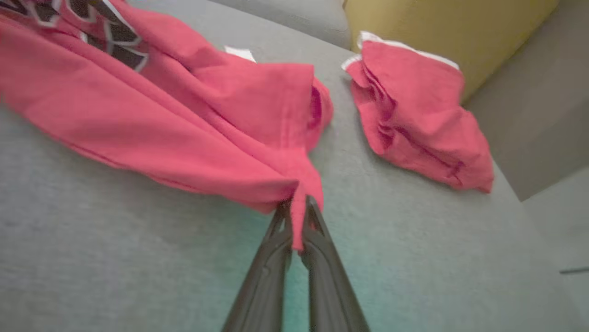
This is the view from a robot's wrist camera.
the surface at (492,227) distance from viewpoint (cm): 20.7
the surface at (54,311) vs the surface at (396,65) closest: surface at (54,311)
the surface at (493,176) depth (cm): 21.8
